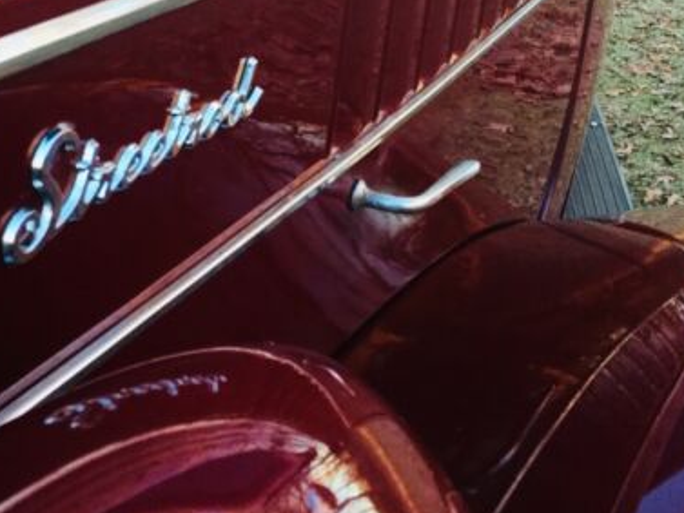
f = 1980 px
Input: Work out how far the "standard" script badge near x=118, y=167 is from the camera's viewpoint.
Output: The depth is 95.1 centimetres.
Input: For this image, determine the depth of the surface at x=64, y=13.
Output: Roughly 90.4 centimetres from the viewpoint.
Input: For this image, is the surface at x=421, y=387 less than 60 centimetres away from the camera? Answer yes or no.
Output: No.
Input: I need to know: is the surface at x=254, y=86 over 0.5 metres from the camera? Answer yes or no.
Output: Yes.
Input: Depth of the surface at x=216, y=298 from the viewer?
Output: Its depth is about 109.0 centimetres.
